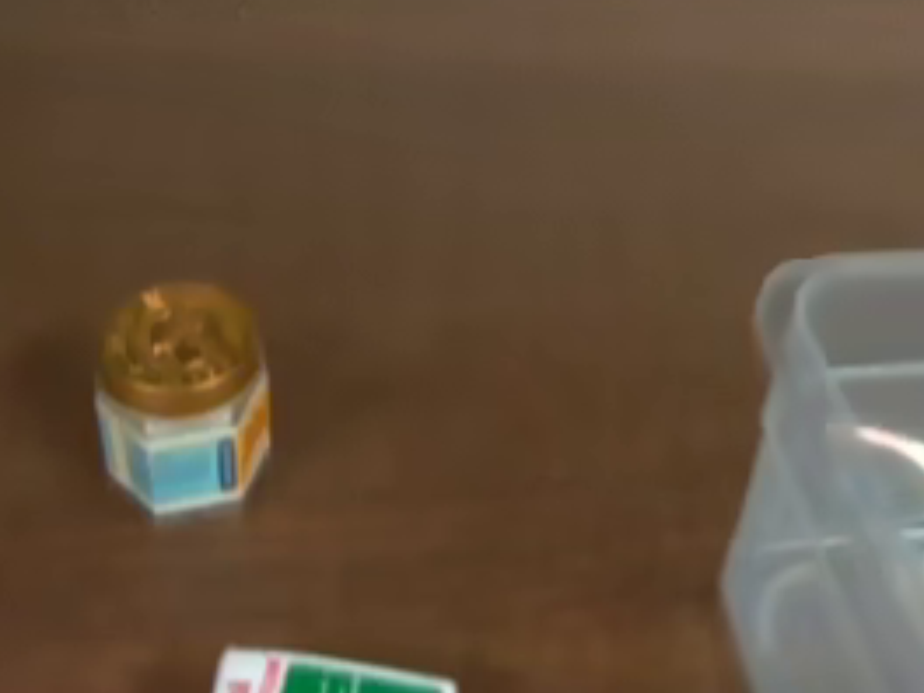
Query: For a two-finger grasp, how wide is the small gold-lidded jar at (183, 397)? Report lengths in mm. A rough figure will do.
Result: Roughly 42 mm.
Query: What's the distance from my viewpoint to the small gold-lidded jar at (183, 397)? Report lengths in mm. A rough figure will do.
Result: That's 272 mm.
